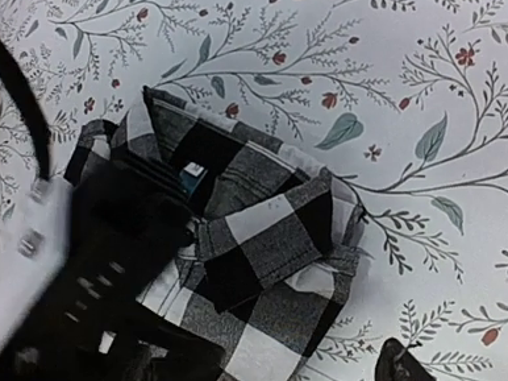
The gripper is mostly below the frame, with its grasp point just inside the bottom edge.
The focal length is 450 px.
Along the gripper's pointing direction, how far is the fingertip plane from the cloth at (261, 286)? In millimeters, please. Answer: 120 mm
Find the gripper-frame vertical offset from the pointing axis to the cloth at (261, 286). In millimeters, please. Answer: down by 93 mm
